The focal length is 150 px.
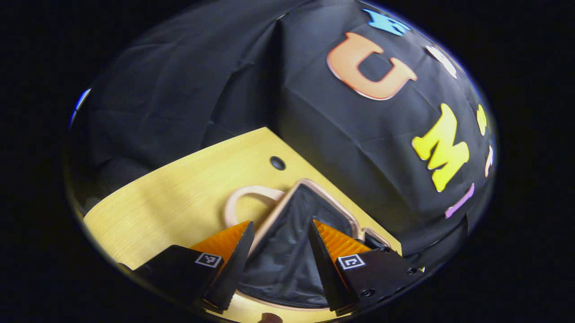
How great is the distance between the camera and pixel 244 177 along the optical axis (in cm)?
27.0

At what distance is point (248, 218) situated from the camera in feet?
0.686

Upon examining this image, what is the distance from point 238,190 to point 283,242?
119mm

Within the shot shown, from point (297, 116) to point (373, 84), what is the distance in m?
0.291

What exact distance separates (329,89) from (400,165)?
37.8 centimetres

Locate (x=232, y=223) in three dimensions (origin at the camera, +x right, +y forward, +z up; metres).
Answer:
(-0.075, 0.172, -0.095)

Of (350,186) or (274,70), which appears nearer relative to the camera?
(274,70)

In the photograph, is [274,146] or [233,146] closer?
[233,146]

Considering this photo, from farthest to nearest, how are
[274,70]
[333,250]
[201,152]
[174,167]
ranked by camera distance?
1. [274,70]
2. [201,152]
3. [174,167]
4. [333,250]

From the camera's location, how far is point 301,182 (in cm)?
28.2

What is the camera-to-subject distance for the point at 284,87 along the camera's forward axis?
40.5 centimetres

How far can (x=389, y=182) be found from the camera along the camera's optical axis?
1.374 ft

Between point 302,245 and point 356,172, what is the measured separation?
356mm

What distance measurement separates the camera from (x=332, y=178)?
492 mm

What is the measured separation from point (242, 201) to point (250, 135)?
238 mm

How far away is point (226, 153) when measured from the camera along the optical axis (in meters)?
0.286

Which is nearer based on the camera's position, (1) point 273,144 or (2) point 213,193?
(2) point 213,193

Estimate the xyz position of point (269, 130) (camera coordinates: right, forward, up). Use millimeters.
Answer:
(-63, 498, 136)

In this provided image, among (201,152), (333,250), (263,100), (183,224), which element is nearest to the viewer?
(333,250)

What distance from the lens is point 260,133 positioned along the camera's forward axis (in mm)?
444

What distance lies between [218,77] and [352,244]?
550 millimetres

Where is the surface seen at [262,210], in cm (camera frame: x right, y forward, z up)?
(-4.3, 23.8, -9.5)

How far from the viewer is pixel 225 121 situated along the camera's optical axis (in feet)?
1.752
